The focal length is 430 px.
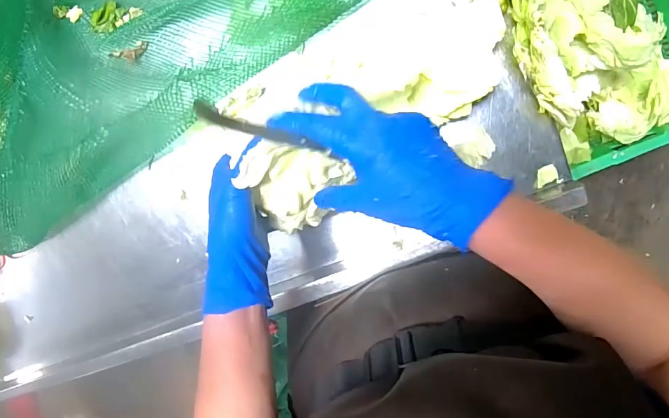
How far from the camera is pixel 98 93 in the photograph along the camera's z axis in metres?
0.448

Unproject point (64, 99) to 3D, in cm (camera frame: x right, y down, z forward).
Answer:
(-32.6, -13.8, 43.4)

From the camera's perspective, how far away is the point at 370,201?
12.42 inches

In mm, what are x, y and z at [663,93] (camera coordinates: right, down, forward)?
(542, -215, 554)

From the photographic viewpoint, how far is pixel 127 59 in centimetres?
48.5

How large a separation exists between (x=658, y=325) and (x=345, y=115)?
0.271 meters

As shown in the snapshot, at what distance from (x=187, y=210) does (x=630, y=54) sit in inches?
24.11

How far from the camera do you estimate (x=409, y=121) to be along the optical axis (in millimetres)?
312

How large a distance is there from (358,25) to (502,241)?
301mm

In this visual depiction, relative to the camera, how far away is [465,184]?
0.979 feet

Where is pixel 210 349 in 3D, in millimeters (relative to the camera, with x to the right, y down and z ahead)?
(-108, 116, 344)

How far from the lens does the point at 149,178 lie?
51.6cm

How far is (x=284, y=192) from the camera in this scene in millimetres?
370

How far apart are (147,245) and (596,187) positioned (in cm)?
119.2

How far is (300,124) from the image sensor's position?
1.072 feet

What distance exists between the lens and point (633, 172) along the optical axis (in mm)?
1094

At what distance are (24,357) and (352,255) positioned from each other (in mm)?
711
